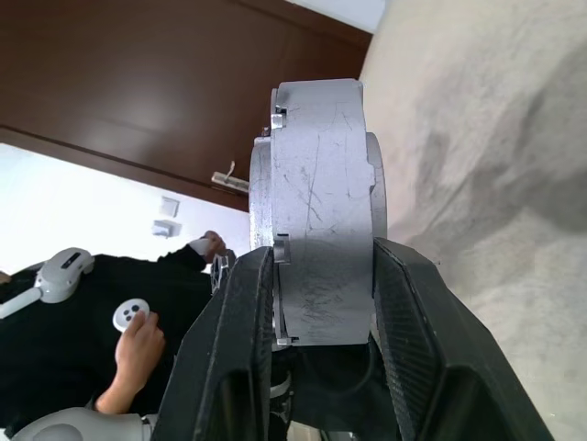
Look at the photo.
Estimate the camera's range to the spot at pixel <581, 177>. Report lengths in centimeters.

18.0 centimetres

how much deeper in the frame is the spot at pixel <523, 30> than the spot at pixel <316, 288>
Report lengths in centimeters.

15.2 centimetres

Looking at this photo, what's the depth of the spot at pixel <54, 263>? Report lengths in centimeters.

82.6 centimetres

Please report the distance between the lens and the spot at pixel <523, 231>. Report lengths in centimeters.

20.6 centimetres

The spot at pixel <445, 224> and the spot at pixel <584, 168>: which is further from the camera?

the spot at pixel <445, 224>

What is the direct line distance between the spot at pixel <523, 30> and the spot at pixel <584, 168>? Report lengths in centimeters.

13.0 centimetres

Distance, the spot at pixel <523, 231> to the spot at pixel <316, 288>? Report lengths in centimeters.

16.7 centimetres

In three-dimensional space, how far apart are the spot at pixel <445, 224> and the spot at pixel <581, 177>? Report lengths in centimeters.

10.7 centimetres

